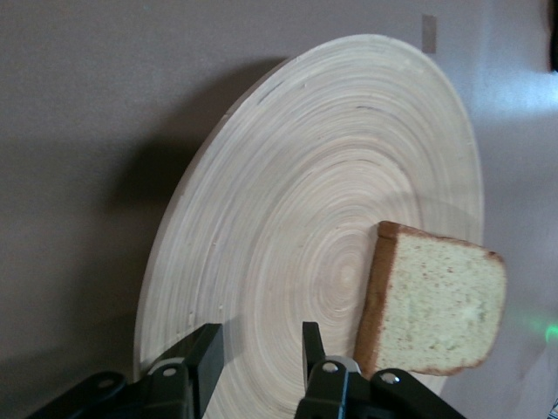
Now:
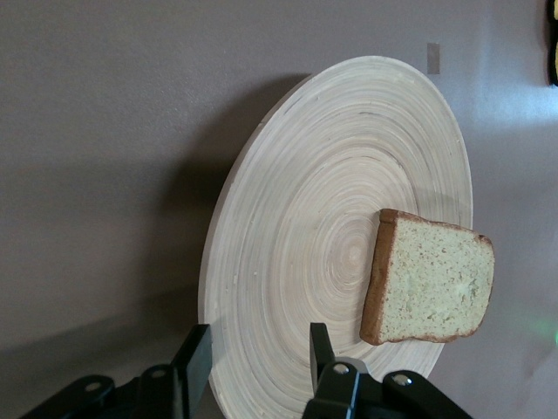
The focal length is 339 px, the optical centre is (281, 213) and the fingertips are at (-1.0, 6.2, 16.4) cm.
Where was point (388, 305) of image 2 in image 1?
[385, 334]
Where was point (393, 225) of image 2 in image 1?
[394, 242]
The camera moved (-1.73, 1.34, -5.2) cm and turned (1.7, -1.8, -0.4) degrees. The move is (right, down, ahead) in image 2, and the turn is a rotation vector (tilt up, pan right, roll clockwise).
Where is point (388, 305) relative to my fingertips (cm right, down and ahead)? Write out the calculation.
In image 1: (385, 334)
Lens distortion: small
Corrected for the turn = (385, 334) rotated by (-1.7, 1.8, 0.4) degrees = (397, 348)
Parallax in y = 348 - 305 = 43 px
Pixels from centre = 348 - 213 = 135 px
Depth = (focal length * move down - pixels from centre * move ahead) / parallax = (339 * 1.34 - 135 * (-5.2)) / 43 = (454.26 - (-702)) / 43 = 1156.26 / 43 = 26.9 cm
Right of the camera = (x - centre x) * depth / focal length = (388 - 281) * 26.9 / 339 = 8.5 cm
Down from the camera = (y - centre y) * depth / focal length = (305 - 213) * 26.9 / 339 = 7.3 cm
Offset = (right, down, depth) - fingertips = (8.5, 7.3, 26.9) - (-1.0, 6.2, 16.4) = (9.5, 1.1, 10.5) cm
Between the fingers? no
